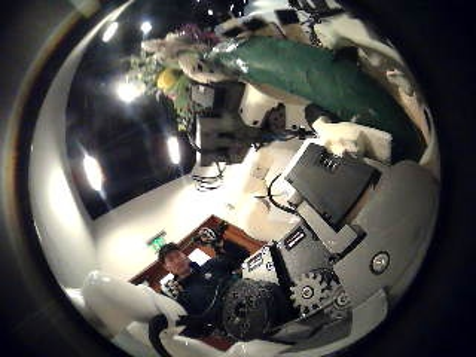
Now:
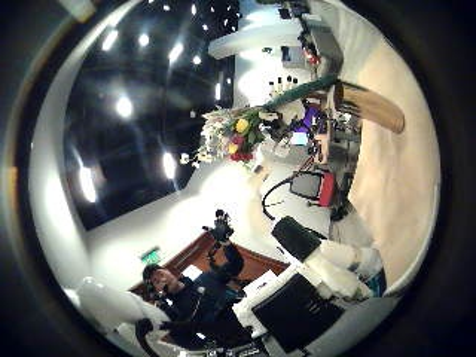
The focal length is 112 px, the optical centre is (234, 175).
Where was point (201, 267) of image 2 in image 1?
[207, 252]
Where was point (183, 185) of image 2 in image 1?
[188, 170]
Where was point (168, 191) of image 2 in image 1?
[174, 176]
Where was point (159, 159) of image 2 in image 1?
[164, 146]
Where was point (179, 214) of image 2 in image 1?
[184, 200]
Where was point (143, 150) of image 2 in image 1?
[147, 137]
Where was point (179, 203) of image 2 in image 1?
[184, 188]
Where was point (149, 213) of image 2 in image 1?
[154, 199]
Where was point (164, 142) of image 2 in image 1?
[168, 127]
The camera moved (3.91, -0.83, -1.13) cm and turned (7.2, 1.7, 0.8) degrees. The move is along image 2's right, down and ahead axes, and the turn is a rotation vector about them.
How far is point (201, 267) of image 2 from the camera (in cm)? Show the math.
In image 1: (207, 252)
Lens distortion: too large to triangulate
Depth by eye ≈ 119.7 cm
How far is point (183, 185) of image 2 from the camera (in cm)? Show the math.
In image 1: (188, 170)
Lens distortion: small
With the camera's turn undone = (188, 170) rotated by (-7.2, -1.7, -0.8) degrees = (184, 185)
Shift in x = 184 - 183 = 1 px, too small to triangulate
Depth by eye ≈ 305.7 cm
